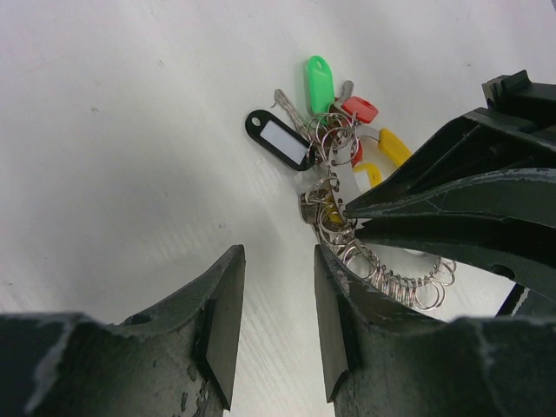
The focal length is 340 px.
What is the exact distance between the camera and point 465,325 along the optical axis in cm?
3.3

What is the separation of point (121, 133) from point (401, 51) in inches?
9.45

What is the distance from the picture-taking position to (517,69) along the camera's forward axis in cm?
40.6

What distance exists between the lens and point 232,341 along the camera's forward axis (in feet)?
0.349

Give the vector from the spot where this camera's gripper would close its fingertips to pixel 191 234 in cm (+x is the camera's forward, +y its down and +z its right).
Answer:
(2.0, -0.6, -4.3)

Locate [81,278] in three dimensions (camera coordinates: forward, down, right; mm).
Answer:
(141, 30, -85)

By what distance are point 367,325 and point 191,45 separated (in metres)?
0.179

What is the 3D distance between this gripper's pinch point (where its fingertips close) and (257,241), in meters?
0.039

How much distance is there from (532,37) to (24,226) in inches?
22.92

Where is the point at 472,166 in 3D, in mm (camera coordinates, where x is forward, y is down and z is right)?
(155, -19, 87)

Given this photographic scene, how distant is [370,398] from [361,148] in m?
0.184

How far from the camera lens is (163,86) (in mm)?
174

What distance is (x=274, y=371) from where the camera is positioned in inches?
7.06

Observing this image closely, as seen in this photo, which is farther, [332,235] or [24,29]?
[332,235]

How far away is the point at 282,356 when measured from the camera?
18.3 centimetres

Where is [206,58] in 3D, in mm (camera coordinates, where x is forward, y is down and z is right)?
(190, -84, -43)

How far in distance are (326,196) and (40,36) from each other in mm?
160

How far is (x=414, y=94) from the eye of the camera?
28.7 centimetres

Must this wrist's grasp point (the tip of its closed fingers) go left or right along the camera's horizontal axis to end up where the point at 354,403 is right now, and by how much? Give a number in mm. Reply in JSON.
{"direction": "right", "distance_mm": 18}

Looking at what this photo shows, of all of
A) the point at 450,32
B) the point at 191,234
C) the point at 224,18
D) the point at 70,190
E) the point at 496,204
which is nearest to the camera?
the point at 496,204

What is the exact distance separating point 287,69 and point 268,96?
2.7cm

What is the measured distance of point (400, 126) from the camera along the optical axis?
0.884 ft

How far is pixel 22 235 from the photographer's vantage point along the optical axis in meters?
0.134

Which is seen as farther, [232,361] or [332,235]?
[332,235]

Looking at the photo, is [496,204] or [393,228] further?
[393,228]

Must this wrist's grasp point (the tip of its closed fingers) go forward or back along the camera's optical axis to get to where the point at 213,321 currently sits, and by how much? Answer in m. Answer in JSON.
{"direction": "back", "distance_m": 0.071}

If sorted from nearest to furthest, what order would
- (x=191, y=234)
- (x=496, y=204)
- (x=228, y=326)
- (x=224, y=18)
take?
1. (x=228, y=326)
2. (x=496, y=204)
3. (x=191, y=234)
4. (x=224, y=18)
